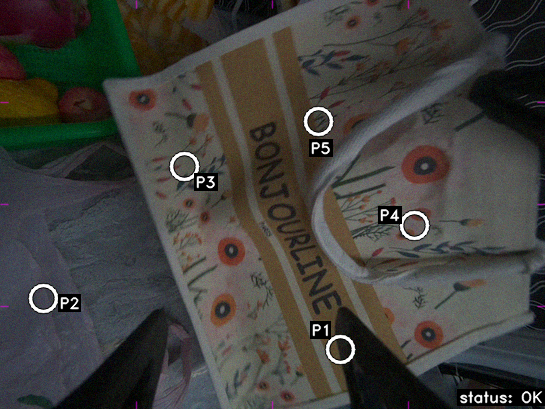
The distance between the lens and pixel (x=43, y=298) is 9.5 inches.
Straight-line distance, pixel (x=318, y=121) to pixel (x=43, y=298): 13.7 inches.
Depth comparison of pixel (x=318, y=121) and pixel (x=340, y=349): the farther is pixel (x=318, y=121).
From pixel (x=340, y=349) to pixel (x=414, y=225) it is 5.3 inches.
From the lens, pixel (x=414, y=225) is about 7.7 inches away.
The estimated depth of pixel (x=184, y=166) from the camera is 8.6 inches.
